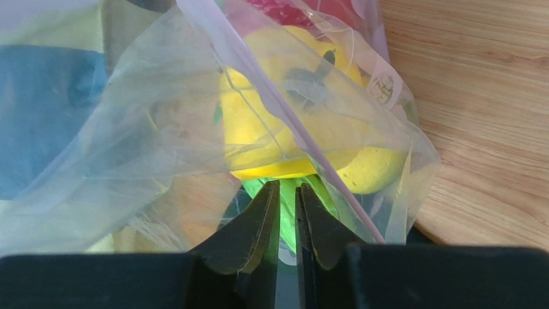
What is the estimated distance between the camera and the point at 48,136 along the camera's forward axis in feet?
1.14

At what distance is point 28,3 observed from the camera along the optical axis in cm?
30.9

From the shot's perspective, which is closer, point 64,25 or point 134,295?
point 134,295

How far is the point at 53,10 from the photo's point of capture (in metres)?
0.31

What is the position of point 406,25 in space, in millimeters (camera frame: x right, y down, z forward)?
(90, -88, 234)

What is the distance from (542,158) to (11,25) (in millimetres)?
427

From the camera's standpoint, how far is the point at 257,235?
8.9cm

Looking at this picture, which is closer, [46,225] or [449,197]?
[449,197]

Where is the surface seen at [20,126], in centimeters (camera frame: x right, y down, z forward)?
(-24.5, -2.7, 34.6)

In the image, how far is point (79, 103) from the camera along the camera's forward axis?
341 mm

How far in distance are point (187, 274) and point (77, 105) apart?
0.36 m

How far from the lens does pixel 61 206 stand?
347 millimetres

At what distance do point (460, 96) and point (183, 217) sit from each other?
27.8 cm

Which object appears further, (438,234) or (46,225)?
(46,225)

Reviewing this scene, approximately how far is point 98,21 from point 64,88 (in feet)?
0.24

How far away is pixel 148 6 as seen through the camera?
0.33 metres

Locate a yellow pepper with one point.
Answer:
(269, 143)

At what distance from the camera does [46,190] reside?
0.35 meters
